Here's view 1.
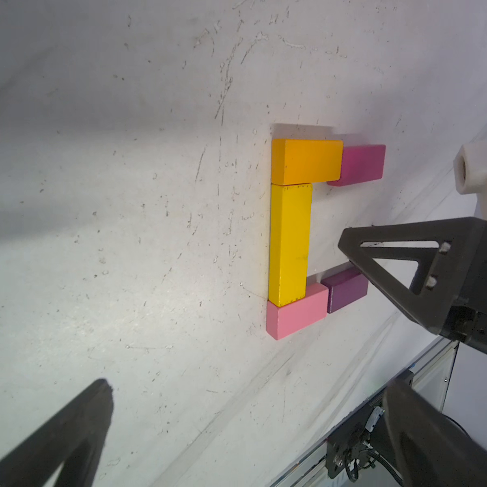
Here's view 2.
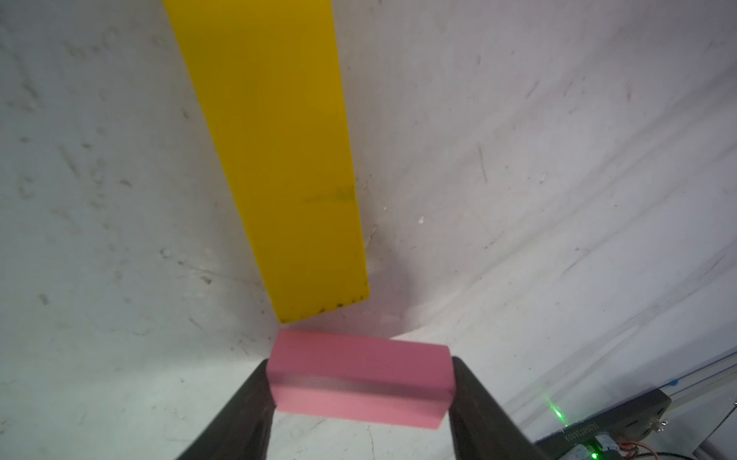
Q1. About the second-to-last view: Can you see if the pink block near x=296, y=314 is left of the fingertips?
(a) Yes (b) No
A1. b

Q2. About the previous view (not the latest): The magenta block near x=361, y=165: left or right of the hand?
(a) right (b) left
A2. a

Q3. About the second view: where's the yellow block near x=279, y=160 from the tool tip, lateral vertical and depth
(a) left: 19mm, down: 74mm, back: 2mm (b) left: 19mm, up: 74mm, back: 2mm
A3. b

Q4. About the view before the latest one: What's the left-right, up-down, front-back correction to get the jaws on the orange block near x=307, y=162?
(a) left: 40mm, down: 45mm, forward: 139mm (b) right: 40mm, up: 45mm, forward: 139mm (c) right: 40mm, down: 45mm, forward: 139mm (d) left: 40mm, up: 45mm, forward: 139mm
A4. b

